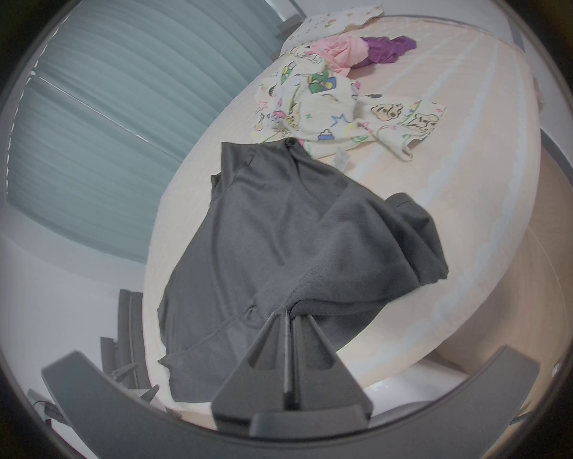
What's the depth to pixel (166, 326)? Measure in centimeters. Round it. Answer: 31 cm
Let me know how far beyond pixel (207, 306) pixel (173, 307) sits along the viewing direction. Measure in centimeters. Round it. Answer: 8 cm
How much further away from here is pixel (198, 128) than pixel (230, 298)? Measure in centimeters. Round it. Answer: 96 cm
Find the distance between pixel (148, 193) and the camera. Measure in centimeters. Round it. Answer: 127 cm
